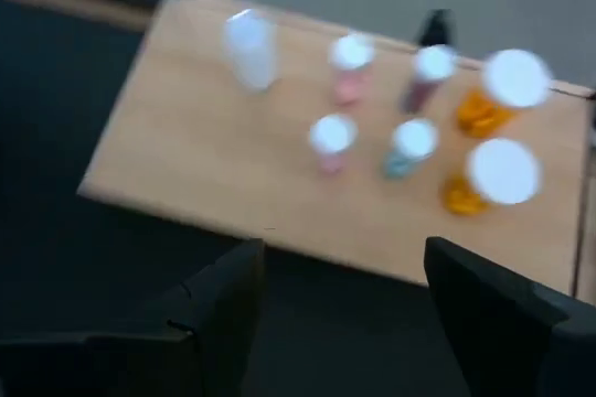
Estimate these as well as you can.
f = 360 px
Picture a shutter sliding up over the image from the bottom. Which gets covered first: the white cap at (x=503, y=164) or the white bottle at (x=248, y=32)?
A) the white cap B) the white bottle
A
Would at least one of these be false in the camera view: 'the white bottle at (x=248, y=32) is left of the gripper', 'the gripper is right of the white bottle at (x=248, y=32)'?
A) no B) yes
A
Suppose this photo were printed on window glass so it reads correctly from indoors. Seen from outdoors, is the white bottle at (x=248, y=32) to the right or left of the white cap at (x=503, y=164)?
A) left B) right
B
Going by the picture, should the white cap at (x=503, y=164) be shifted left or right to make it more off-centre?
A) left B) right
B
